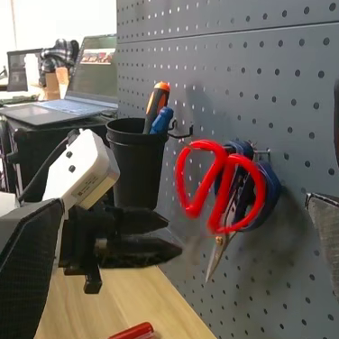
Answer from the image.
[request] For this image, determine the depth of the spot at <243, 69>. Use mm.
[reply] around 360 mm
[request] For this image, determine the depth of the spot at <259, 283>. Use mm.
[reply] around 376 mm
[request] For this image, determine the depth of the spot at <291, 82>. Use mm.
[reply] around 308 mm
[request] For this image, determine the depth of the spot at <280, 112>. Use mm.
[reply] around 320 mm
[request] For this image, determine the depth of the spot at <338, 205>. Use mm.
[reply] around 93 mm
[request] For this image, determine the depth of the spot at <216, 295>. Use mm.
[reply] around 461 mm
